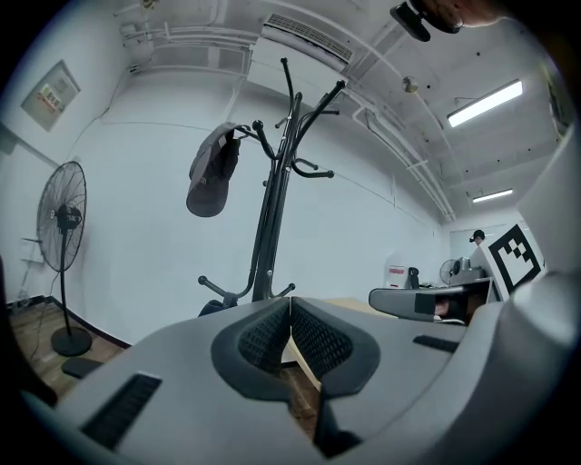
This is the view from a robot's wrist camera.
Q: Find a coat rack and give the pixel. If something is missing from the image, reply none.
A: (272, 209)
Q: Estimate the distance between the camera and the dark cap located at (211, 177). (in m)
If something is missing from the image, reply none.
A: 0.37m
